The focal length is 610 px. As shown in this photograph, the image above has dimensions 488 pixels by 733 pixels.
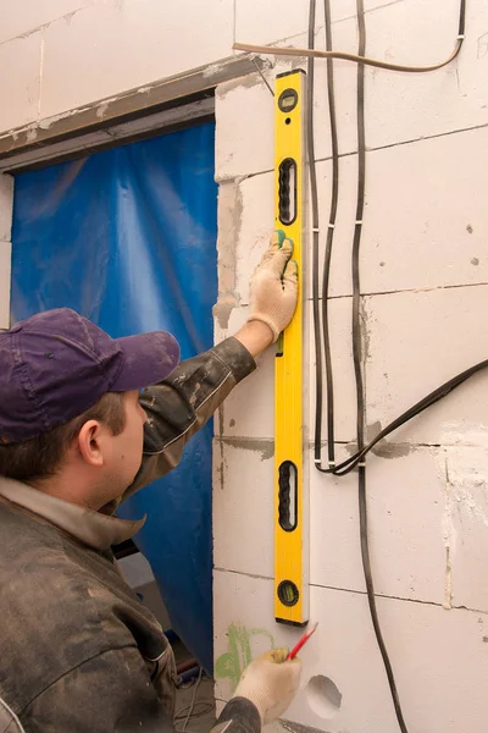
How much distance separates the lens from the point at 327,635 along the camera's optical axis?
135cm

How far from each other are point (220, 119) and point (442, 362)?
0.84 metres

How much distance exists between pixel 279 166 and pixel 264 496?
0.77m

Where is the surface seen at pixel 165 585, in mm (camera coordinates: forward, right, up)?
(1795, -230, -640)

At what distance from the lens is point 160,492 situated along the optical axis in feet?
5.84

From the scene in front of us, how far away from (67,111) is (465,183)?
1.24 metres

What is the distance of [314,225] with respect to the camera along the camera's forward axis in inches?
54.8

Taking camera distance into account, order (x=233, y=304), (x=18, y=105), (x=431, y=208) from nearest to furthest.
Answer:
(x=431, y=208)
(x=233, y=304)
(x=18, y=105)

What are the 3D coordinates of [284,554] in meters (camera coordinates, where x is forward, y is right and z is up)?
(1.38, 0.09, -0.42)

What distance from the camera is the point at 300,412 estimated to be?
1376 mm

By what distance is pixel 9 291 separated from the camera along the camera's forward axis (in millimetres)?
2178

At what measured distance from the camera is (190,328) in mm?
1768

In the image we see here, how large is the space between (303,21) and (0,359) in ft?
3.44

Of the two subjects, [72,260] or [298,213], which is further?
[72,260]

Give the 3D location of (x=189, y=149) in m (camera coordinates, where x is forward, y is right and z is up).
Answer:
(1.80, -0.16, 0.64)

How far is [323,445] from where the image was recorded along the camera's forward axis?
1.37 m

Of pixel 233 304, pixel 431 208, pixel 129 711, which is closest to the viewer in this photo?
pixel 129 711

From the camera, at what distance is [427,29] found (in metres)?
1.26

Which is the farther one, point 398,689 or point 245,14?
point 245,14

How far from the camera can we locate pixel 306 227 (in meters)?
1.41

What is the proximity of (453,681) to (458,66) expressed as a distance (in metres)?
1.21

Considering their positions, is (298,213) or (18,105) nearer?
(298,213)

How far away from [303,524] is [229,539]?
224mm
